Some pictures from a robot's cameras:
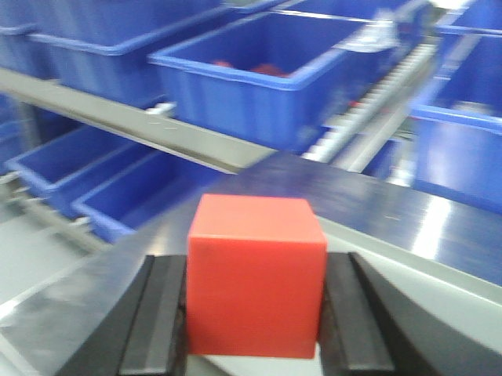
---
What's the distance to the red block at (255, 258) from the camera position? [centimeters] Approx. 9.7cm
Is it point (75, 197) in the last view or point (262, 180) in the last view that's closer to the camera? Point (262, 180) in the last view
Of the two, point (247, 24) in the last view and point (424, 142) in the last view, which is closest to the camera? Point (424, 142) in the last view
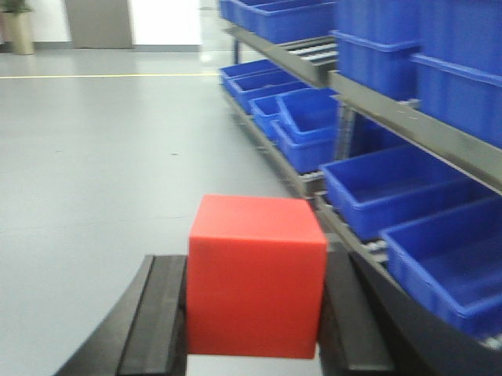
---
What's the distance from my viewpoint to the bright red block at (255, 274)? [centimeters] Approx. 10.7cm
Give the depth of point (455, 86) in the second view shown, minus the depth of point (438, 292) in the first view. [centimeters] 45.8cm
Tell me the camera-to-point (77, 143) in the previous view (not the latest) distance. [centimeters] Approx. 161.8cm
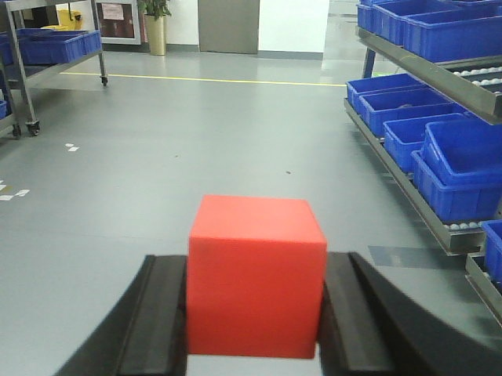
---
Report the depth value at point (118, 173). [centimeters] Approx. 222.2cm
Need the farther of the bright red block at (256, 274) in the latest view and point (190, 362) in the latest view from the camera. Point (190, 362) in the latest view
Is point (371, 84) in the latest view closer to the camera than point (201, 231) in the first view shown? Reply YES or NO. NO
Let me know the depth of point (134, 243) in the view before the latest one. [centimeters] Approx. 168.5cm
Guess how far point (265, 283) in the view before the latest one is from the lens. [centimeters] Approx. 10.8cm
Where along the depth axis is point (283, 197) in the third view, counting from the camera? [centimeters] Approx. 202.4cm
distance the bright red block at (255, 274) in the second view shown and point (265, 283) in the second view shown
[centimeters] Approx. 0.4cm
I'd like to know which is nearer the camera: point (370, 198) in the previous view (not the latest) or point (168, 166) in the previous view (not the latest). Point (370, 198) in the previous view (not the latest)
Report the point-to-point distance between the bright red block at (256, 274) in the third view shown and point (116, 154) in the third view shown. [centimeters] Approx. 251.0cm
